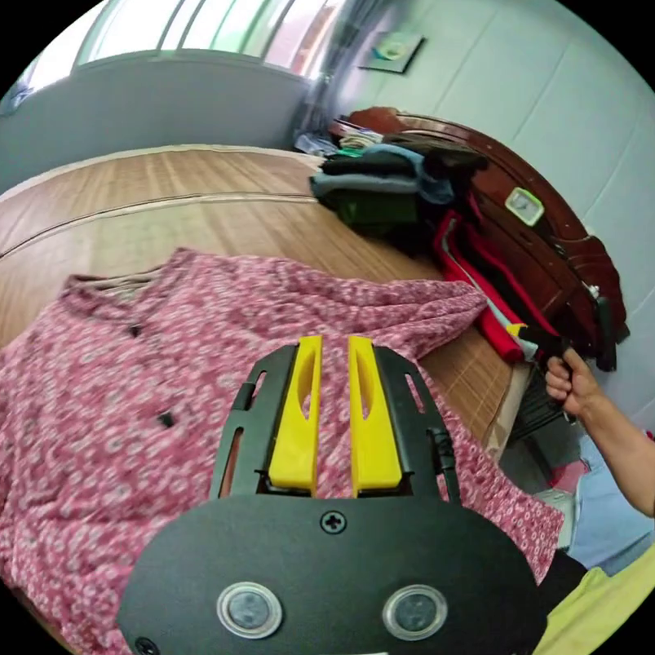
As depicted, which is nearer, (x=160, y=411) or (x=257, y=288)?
(x=160, y=411)

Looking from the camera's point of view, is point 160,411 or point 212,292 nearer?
point 160,411

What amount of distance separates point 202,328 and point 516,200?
1439 millimetres

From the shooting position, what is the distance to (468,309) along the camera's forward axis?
20.90 inches

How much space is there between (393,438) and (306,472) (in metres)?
0.03

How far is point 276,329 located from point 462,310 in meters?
0.45

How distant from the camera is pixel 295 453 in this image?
2.58 inches

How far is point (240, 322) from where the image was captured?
0.31m

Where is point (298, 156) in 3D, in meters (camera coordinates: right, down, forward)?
(-0.197, -1.134, 1.289)

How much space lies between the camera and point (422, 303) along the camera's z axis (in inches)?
19.13

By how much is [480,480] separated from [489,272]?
26.96 inches

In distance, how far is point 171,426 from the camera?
190mm

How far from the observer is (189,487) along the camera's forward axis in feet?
0.52

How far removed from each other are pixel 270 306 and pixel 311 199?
2.026 feet

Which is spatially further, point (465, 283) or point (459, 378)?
point (465, 283)

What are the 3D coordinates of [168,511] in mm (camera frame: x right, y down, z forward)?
(-145, 161, 134)

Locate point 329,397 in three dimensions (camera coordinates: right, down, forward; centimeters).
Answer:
(0.3, 8.8, 28.1)

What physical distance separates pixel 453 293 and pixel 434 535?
637mm

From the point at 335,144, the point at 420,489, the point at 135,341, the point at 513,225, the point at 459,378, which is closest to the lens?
the point at 420,489

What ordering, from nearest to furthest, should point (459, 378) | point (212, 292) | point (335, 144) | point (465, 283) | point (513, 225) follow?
point (212, 292) < point (459, 378) < point (465, 283) < point (513, 225) < point (335, 144)

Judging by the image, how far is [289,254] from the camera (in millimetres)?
499

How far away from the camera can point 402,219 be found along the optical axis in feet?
2.36

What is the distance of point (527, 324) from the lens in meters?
0.55
